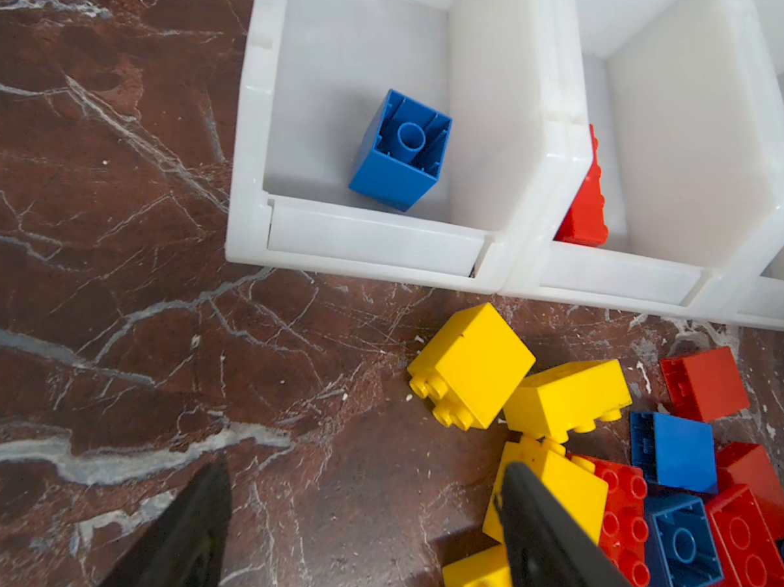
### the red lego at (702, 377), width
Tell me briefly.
4.0 centimetres, roughly.

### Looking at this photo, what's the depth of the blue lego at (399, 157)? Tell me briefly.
Close to 19.5 centimetres.

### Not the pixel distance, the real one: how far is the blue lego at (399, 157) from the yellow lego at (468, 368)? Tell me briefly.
Close to 9.0 centimetres.

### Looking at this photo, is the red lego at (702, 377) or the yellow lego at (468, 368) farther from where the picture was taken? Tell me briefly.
The more distant is the red lego.

